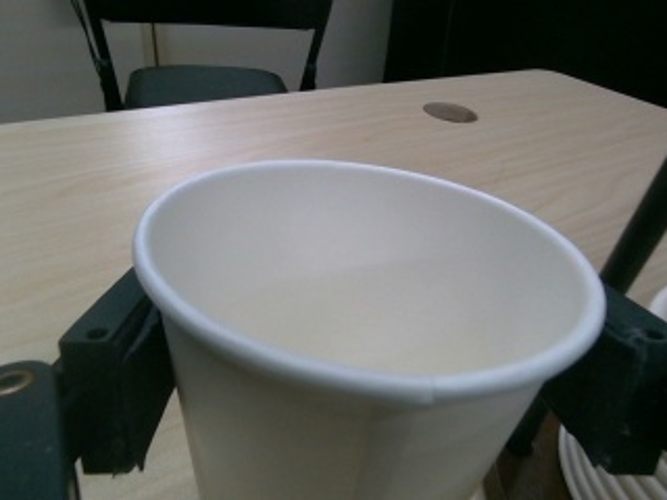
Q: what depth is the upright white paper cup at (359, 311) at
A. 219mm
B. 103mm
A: B. 103mm
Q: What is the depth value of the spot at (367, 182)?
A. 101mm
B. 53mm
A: A. 101mm
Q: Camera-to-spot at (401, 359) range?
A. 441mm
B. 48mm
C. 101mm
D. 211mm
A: C. 101mm
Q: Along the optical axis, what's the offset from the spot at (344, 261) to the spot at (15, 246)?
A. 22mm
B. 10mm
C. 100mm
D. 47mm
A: C. 100mm
